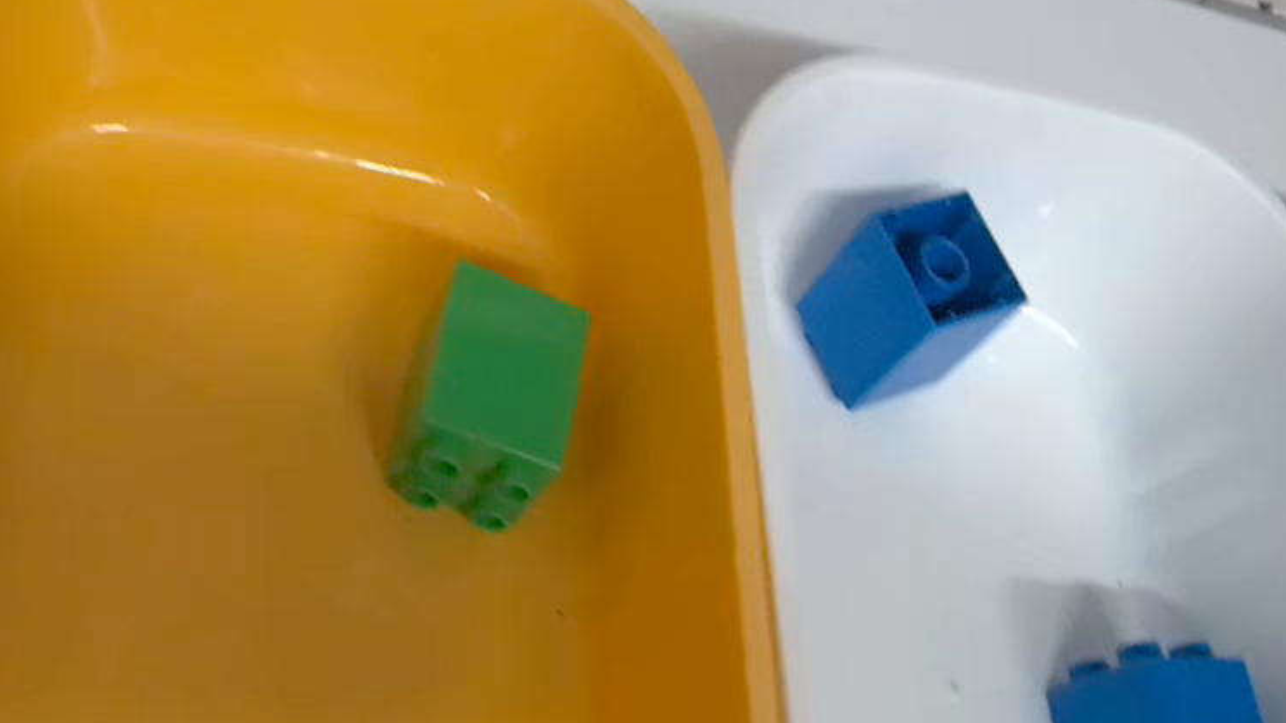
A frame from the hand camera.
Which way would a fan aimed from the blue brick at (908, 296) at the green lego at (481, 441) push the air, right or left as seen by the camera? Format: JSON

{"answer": "left"}

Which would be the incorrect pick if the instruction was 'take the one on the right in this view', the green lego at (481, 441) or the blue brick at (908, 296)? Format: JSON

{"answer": "the green lego"}

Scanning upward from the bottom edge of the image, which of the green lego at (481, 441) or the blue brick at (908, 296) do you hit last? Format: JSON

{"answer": "the blue brick"}

